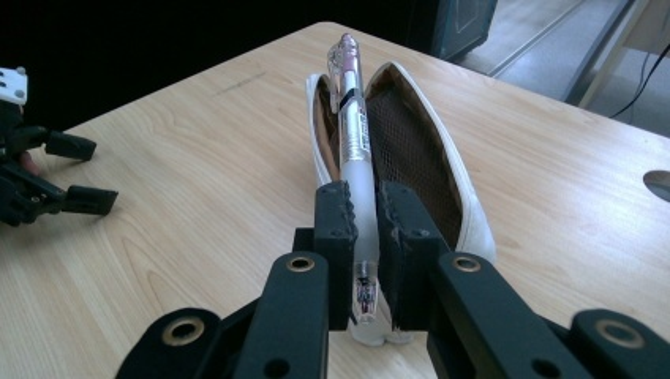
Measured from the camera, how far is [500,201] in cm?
31.9

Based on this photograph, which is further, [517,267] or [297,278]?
[517,267]

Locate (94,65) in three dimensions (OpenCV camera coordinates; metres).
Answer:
(-0.513, -0.264, 0.727)

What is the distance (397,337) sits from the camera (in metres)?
0.224

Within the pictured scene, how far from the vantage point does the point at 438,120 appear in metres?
0.215

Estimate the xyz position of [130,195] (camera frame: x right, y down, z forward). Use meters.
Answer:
(-0.202, 0.006, 0.338)

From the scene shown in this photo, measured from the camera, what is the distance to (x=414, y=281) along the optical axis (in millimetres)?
77

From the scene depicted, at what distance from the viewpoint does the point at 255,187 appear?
0.340m

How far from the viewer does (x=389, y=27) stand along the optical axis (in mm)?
1385

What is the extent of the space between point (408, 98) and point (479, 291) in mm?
215

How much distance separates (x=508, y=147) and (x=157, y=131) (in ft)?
1.317

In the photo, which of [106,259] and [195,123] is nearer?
[106,259]

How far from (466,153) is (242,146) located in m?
0.245

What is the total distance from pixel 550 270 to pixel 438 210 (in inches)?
5.02

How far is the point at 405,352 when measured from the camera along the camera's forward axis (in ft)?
0.755

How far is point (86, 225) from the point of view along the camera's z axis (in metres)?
0.313

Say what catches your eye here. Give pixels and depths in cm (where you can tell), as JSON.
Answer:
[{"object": "pen", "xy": [353, 135]}, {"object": "open pencil case", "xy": [427, 158], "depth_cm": 23.8}]

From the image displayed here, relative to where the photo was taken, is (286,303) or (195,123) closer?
(286,303)
